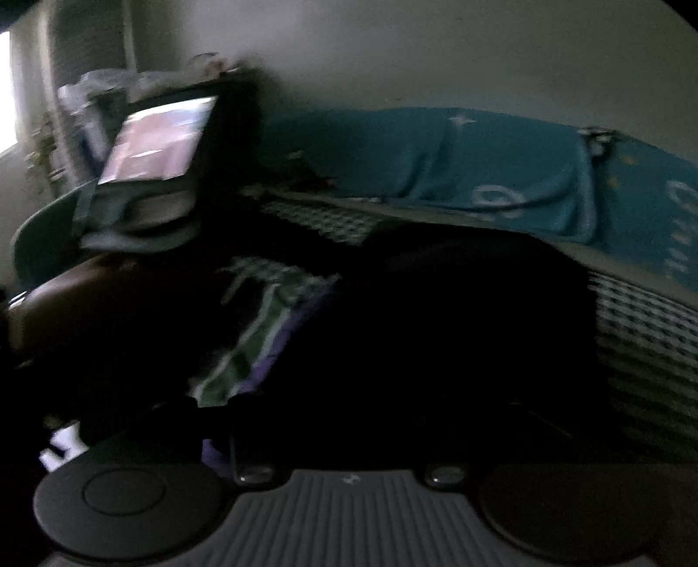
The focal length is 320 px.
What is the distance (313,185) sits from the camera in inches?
24.03

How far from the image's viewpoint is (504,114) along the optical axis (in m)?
0.384

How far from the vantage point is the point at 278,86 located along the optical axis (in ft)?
2.195

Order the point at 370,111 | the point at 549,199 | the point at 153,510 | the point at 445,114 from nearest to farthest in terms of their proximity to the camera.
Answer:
the point at 153,510, the point at 549,199, the point at 445,114, the point at 370,111

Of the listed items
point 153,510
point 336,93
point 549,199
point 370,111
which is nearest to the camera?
point 153,510

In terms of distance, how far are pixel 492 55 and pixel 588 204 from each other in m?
0.299

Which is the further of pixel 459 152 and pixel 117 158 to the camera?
pixel 459 152

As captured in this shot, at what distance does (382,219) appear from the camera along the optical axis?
0.502 m

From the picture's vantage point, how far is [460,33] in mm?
388

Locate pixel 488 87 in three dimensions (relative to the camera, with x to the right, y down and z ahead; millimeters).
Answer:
(236, -357, 421)

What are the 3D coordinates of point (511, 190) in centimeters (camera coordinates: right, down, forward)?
(23.3, -15.5, 39.9)

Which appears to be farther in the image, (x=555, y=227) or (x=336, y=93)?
(x=336, y=93)

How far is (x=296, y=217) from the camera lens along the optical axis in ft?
1.755

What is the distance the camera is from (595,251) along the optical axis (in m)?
0.335

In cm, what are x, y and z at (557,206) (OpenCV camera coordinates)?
(28.8, -12.7, 36.3)

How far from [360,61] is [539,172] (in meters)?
0.424

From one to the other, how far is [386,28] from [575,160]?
1.404 ft

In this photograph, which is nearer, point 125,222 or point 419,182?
point 125,222

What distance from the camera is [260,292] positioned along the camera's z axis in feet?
1.090

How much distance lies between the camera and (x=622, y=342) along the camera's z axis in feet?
0.756

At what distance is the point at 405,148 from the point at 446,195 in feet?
0.343

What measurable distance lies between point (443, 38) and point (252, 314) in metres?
0.553

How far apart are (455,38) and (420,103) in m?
0.151
